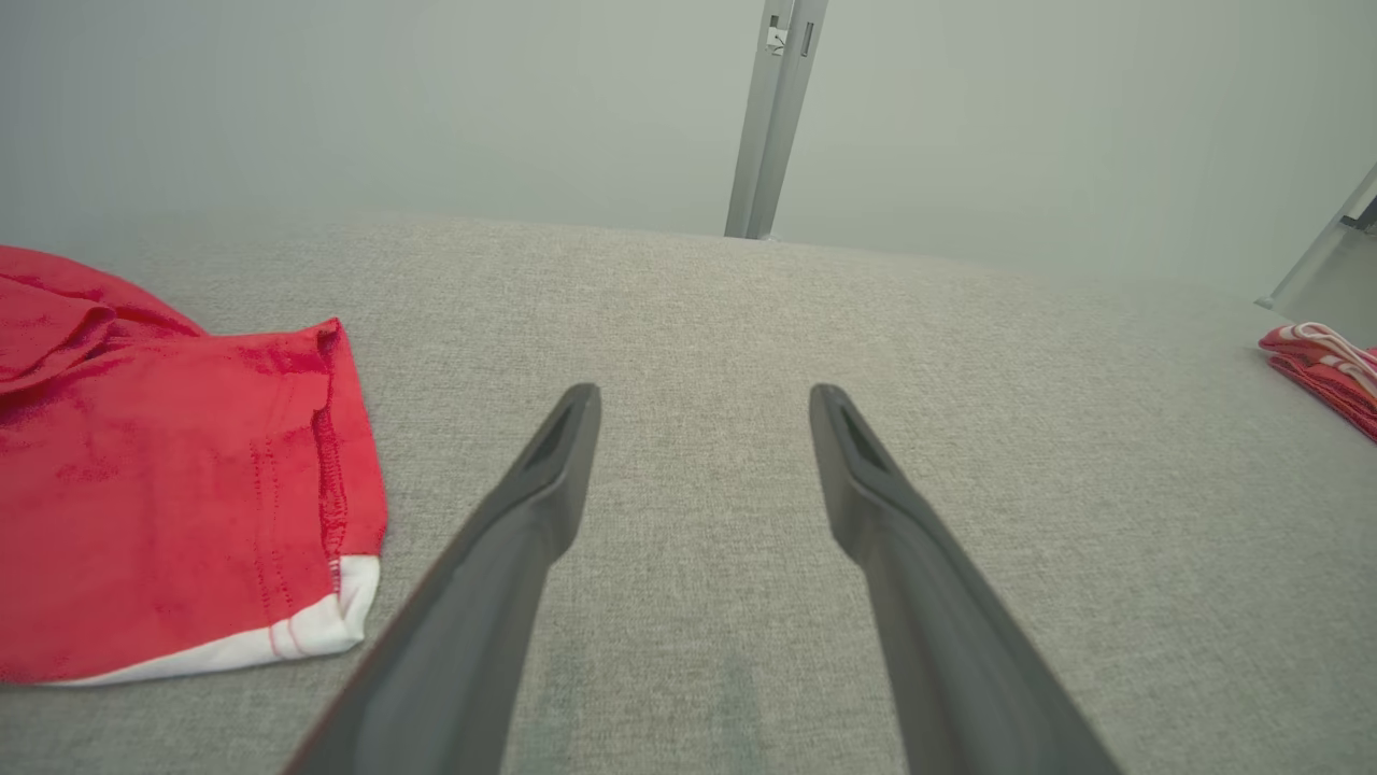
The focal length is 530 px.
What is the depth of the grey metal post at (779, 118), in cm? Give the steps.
Actual size ~ 6.9 cm
Edges: (745, 112), (799, 122)
Apparent size = sqrt((799 - 745)**2 + (122 - 112)**2) = 55 px
Distance = focal length * actual size / apparent size = 530 * 6.9 / 55 = 66.5 cm
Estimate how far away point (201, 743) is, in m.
0.119
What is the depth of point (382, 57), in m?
0.548
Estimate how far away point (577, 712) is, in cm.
13.7
